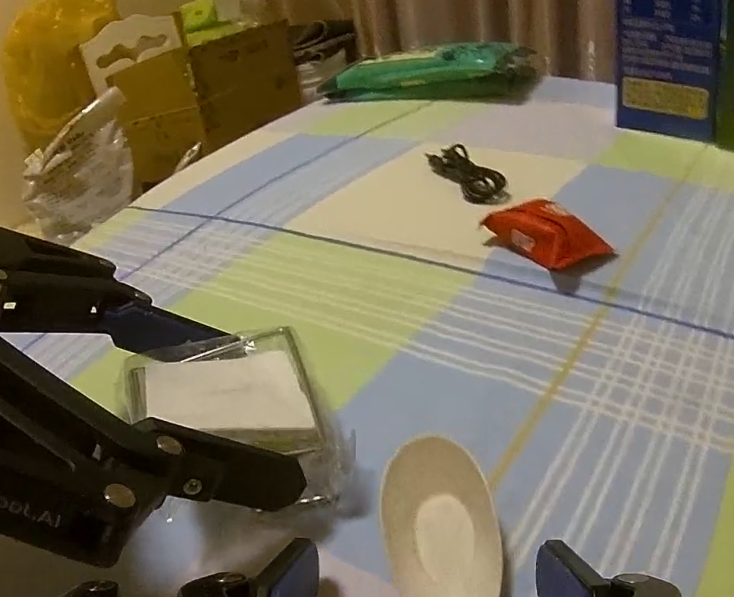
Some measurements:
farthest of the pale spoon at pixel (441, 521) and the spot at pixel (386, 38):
The spot at pixel (386, 38)
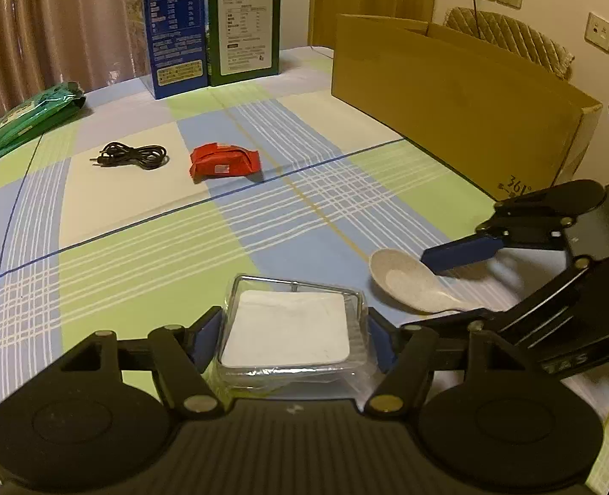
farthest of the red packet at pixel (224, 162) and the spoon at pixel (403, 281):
The red packet
